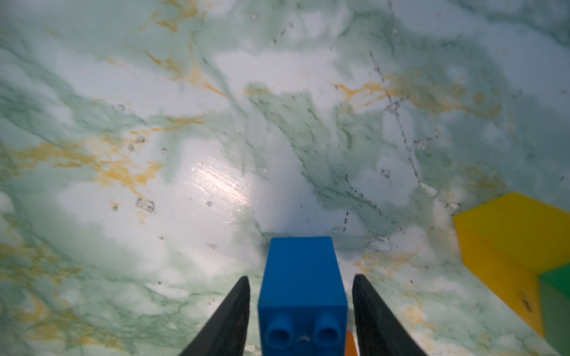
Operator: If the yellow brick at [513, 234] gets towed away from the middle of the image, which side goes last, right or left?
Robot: left
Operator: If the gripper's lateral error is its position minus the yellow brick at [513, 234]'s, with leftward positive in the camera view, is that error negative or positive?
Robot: positive
